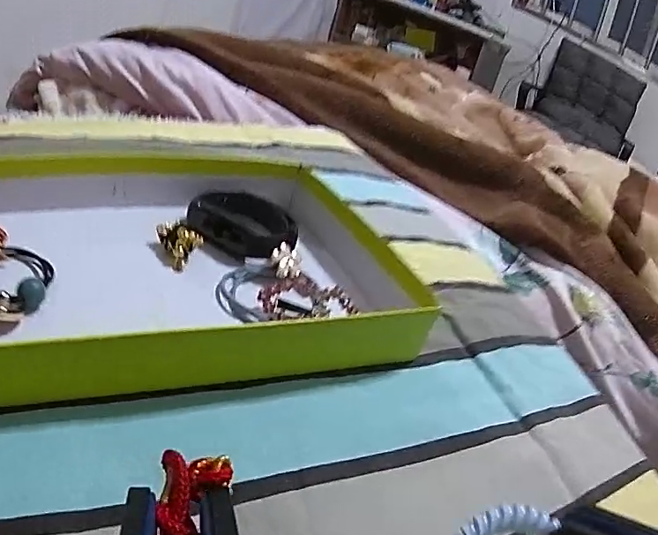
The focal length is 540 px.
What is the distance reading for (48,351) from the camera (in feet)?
0.51

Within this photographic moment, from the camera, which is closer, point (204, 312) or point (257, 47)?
point (204, 312)

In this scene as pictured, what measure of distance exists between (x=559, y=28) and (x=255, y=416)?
8.911 feet

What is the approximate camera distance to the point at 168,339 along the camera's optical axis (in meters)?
0.18

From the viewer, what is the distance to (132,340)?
0.560 feet

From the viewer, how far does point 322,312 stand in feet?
0.84

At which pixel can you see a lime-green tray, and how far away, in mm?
(94, 374), 171 mm

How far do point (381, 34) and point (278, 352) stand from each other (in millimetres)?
2563

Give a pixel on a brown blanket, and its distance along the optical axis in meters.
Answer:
(624, 215), 0.857 meters

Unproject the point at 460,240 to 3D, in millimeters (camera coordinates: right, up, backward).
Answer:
(104, 23, -420)

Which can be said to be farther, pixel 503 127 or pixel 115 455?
pixel 503 127

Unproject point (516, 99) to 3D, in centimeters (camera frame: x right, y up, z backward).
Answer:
(93.6, 81.6, -243.3)

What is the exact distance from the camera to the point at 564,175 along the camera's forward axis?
910mm

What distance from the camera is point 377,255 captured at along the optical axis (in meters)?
0.29

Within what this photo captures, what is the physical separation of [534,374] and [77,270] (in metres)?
0.25

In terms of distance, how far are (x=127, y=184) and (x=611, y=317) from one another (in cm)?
47.8

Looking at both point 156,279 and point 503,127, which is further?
point 503,127

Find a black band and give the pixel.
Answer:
[240,218]

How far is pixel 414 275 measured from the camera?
0.892 ft

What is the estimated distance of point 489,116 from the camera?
1.17 m
